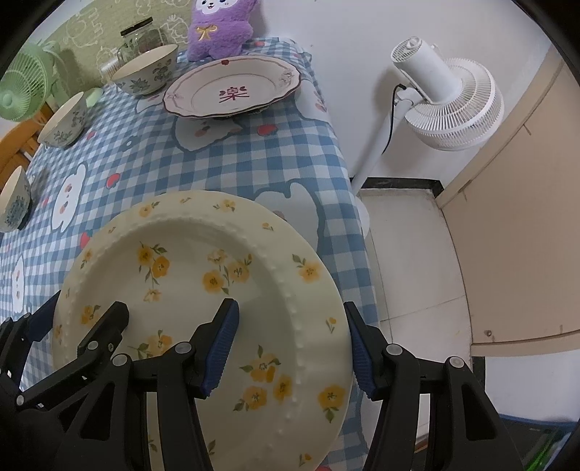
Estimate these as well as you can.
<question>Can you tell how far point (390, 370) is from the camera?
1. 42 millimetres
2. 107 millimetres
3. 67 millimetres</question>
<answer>3.</answer>
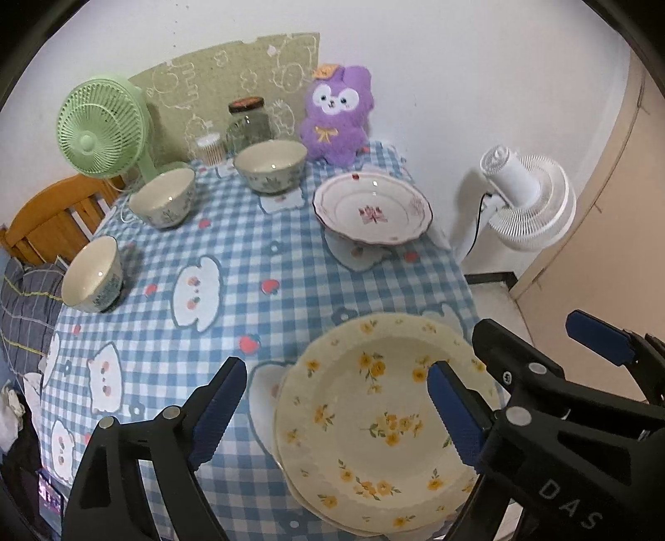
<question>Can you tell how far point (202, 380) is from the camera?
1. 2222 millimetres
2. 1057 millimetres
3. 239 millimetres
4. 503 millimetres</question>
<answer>3.</answer>
